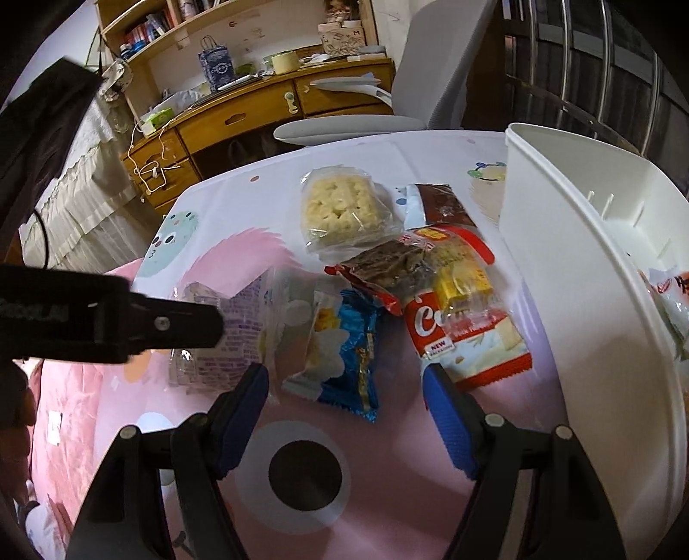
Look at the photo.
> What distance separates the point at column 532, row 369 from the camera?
12.5 cm
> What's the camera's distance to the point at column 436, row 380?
10.1 cm
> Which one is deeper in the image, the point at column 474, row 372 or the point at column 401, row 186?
The point at column 401, row 186
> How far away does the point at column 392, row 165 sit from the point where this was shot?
26.8 cm
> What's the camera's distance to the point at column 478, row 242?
13.6 cm
